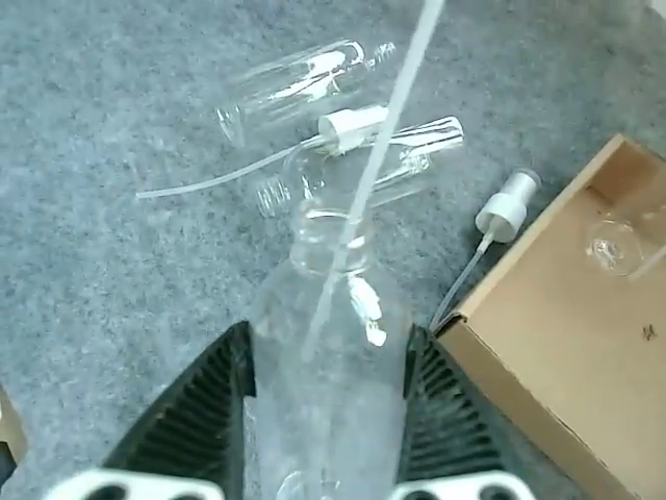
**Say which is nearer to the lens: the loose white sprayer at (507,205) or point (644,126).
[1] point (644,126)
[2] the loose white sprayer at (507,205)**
[2]

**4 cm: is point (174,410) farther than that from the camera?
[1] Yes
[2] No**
[1]

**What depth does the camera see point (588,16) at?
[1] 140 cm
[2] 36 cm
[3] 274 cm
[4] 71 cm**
[2]

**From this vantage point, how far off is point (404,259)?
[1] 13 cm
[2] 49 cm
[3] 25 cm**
[3]

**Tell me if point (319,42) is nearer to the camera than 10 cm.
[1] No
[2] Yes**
[1]

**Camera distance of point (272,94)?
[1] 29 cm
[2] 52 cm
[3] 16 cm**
[1]

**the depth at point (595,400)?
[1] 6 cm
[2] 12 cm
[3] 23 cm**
[3]

